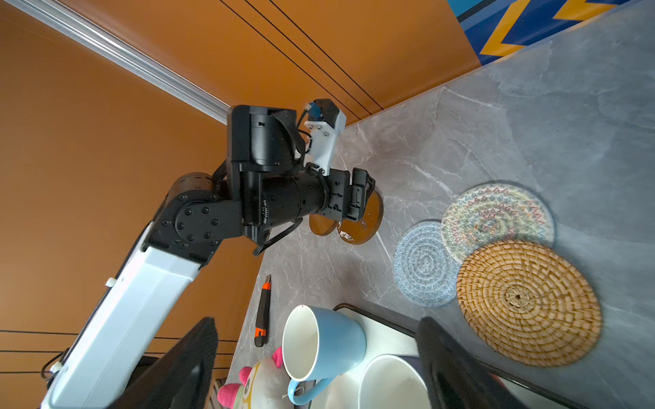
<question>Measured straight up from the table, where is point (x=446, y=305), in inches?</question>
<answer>Its height is 0.0 inches.</answer>
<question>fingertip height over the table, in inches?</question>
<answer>I'd estimate 9.8 inches.</answer>
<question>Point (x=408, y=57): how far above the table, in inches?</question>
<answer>It's 2.4 inches up.</answer>
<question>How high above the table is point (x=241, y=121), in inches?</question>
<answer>Its height is 11.1 inches.</answer>
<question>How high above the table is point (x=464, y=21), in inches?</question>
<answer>Its height is 2.5 inches.</answer>
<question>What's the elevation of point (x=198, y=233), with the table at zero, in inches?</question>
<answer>It's 11.0 inches up.</answer>
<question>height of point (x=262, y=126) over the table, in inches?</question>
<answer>It's 10.4 inches up.</answer>
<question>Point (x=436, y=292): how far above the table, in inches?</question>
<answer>Its height is 0.0 inches.</answer>
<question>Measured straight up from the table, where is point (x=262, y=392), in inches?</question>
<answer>Its height is 2.8 inches.</answer>
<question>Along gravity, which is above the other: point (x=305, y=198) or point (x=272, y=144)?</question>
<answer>It's point (x=272, y=144).</answer>
